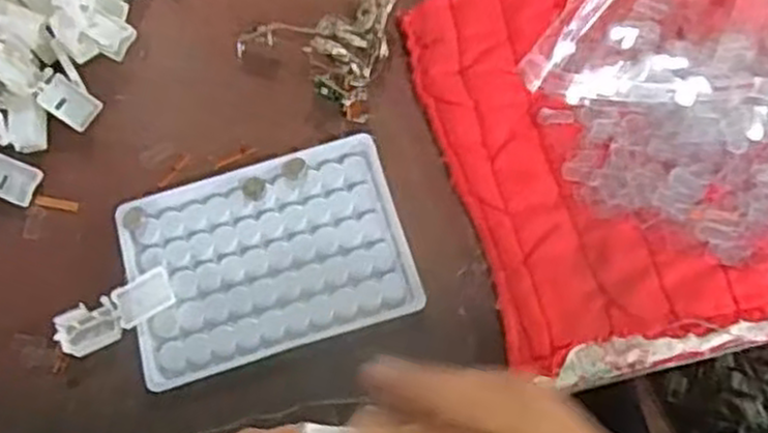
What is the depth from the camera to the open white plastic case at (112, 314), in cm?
36.6
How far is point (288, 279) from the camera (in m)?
0.37
